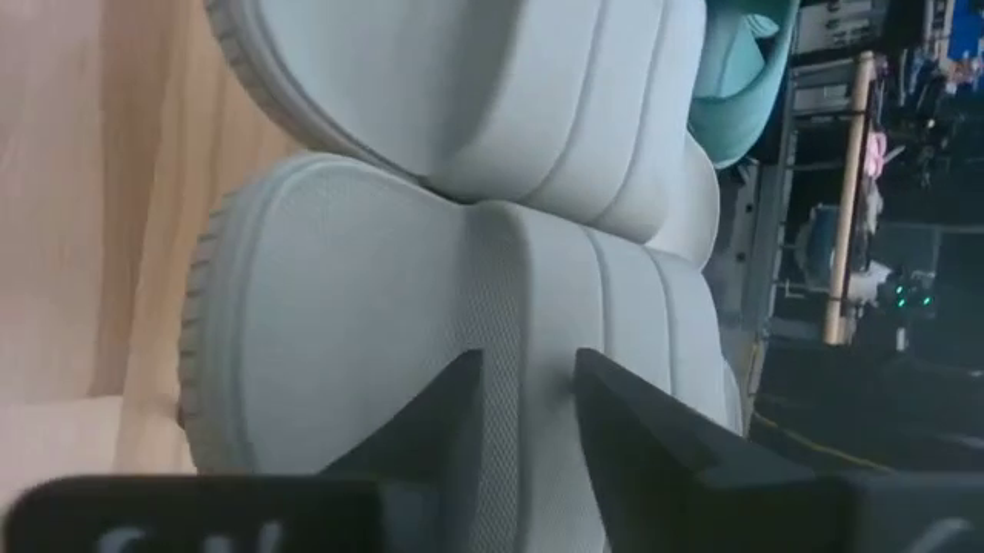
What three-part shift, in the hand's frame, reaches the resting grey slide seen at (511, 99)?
0.5 cm to the left; 5.5 cm up; 3.1 cm forward
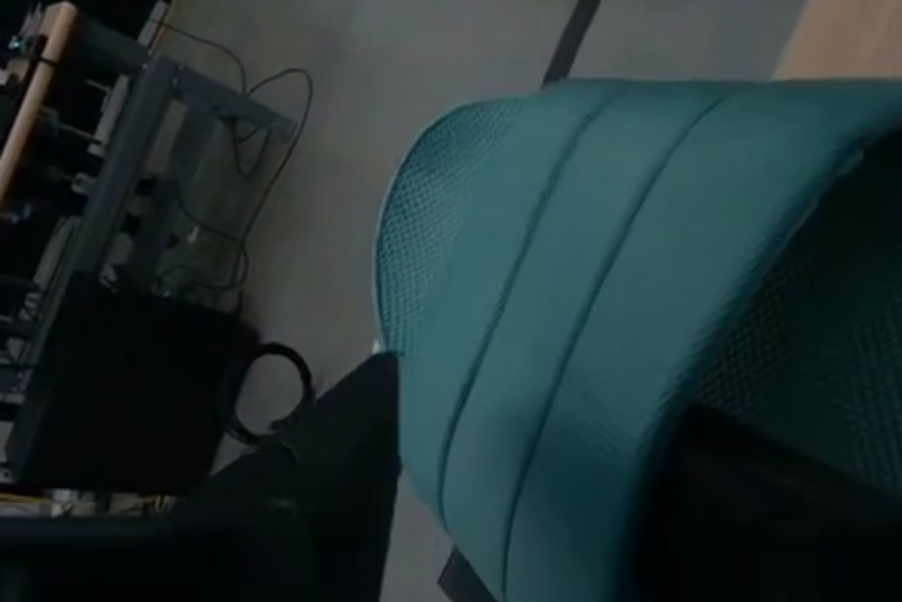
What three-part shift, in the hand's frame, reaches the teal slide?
2.6 cm to the right; 3.3 cm up; 2.9 cm back
